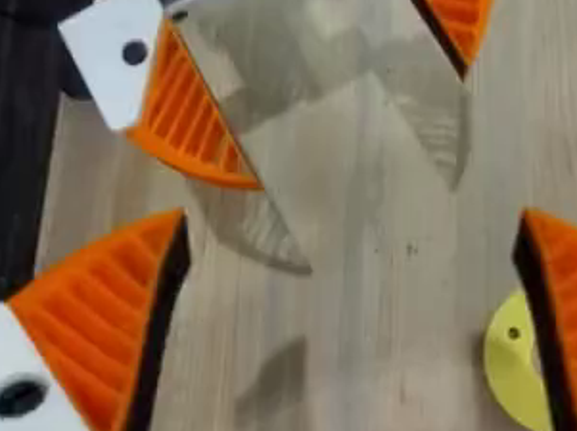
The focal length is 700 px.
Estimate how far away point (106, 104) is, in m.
0.273
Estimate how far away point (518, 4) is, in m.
0.465
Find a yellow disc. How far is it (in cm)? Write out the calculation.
Position in the image: (514, 380)
Edges: (501, 304), (524, 427)
Size in pixels = √((524 − 501)² + (427 − 304)²) = 125 px
Physical size ≈ 6.8 cm
Distance from the camera = focal length × physical size ÷ size in pixels = 700 × 6.8 ÷ 125 = 38.1 cm
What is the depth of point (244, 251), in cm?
44.1
